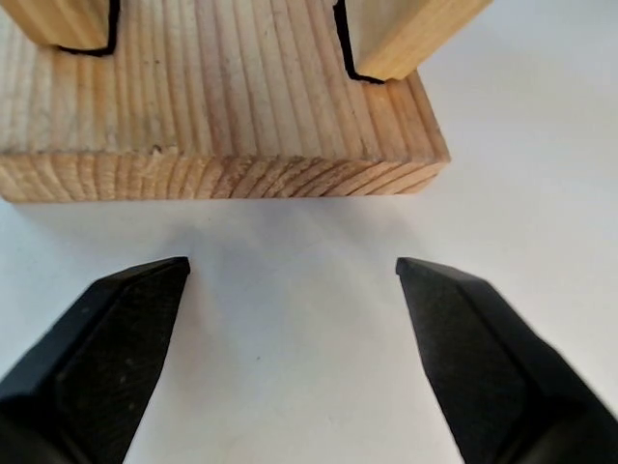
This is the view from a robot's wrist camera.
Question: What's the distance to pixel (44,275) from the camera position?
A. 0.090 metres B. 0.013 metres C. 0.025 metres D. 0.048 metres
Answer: A.

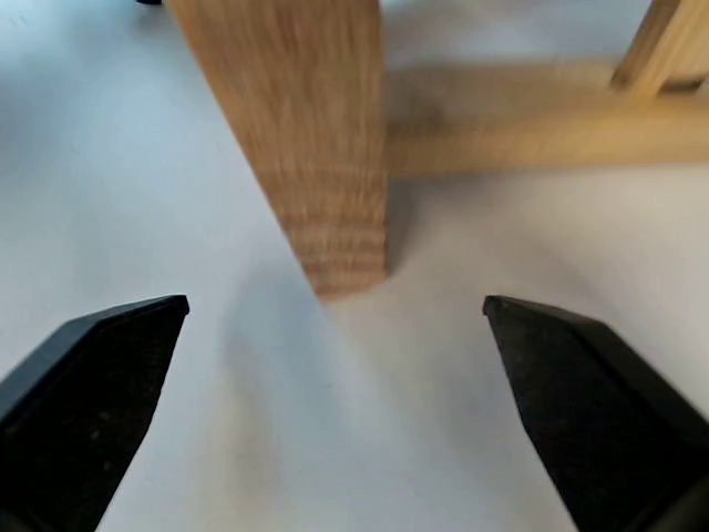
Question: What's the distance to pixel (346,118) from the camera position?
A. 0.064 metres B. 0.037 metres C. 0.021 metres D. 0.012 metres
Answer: A.

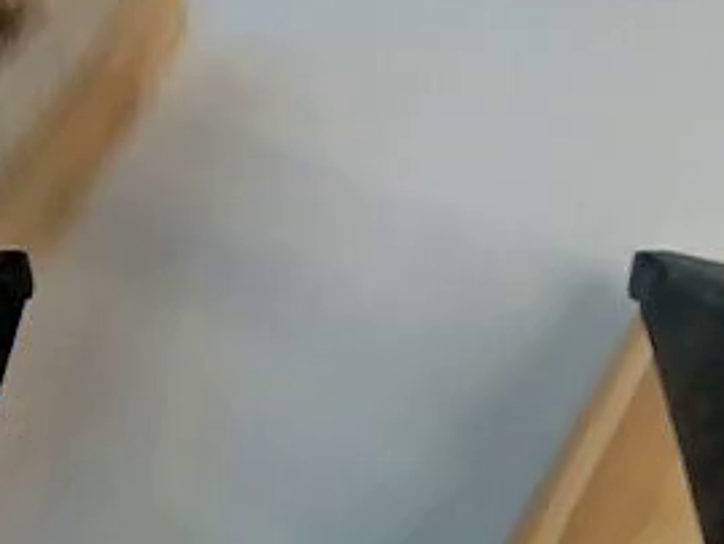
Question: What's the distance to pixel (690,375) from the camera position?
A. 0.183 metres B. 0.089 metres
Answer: B.

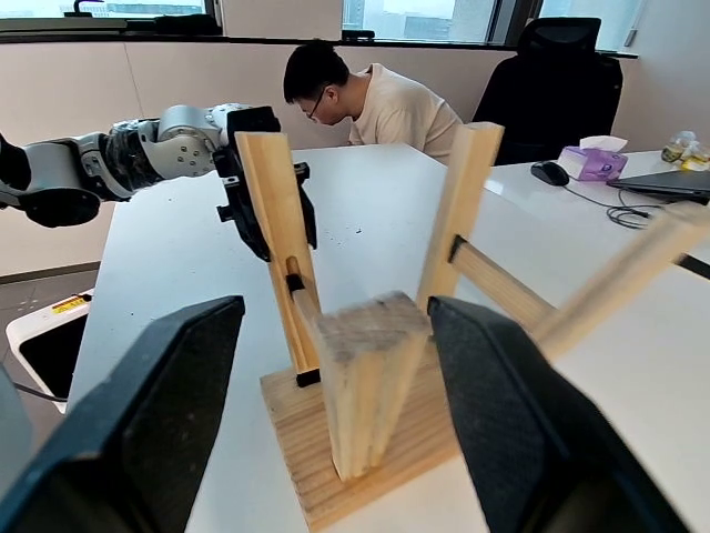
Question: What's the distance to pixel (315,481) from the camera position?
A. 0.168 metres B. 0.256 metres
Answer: B.

